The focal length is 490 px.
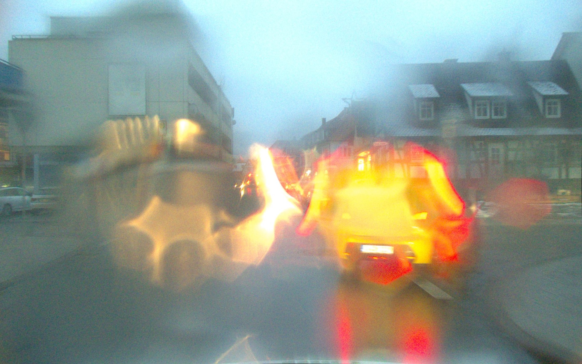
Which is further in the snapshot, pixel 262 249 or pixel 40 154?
pixel 40 154

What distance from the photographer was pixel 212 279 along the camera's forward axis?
7.54 metres

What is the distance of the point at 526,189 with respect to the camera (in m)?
28.2

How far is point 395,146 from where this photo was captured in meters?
29.0

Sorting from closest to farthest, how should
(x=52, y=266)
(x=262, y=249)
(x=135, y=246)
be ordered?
(x=52, y=266), (x=262, y=249), (x=135, y=246)

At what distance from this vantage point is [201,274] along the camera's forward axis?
26.0 feet

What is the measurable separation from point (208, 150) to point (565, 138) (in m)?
28.5

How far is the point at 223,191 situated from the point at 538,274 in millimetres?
39194

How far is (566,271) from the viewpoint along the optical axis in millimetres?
7765

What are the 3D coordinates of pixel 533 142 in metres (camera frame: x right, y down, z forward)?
(13.80, -2.01, 28.37)

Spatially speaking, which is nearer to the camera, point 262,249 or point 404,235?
point 404,235

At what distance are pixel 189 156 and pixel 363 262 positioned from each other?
30.3m

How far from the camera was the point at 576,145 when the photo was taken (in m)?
28.5

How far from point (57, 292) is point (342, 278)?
13.8ft

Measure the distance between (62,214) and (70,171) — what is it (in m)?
9.85

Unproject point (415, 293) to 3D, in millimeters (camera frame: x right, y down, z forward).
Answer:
(1764, 1596, 7189)

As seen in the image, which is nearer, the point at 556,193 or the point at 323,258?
the point at 323,258

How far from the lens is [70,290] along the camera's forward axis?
722 cm

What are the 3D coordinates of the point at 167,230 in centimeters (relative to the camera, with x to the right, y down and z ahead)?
(-801, 308, 3054)

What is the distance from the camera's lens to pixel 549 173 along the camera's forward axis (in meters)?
28.3

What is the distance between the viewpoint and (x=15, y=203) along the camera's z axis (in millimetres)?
26133

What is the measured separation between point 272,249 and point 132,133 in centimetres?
2757

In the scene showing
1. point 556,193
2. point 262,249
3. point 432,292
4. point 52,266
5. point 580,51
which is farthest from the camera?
point 556,193
